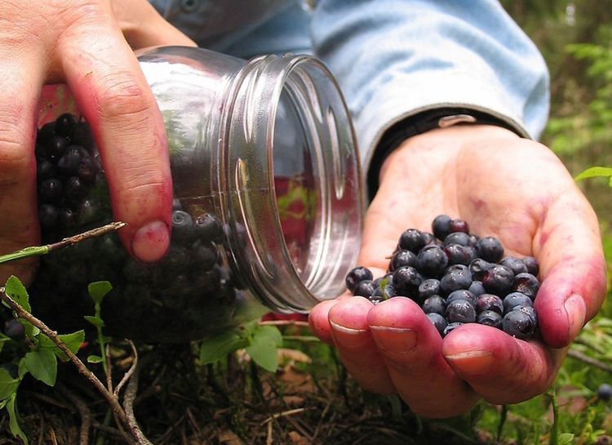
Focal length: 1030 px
For my lab report, what is the width of the glass jar?
A. 5cm
B. 8cm
B
What length does the jar rim have?
A. 8cm
B. 4cm
A
